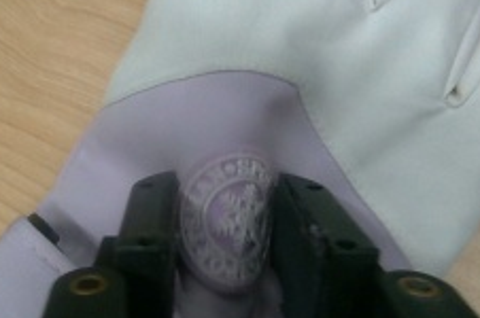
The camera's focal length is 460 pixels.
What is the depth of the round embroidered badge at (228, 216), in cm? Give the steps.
Physical size ≈ 2.7 cm
Endpoints: (228, 155), (228, 291)
Apparent size = 291 − 155 = 136 px
Distance from the camera = focal length × physical size ÷ apparent size = 460 × 2.7 ÷ 136 = 9.1 cm
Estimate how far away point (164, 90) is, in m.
0.105
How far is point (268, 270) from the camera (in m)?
0.095
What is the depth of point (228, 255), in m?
0.090
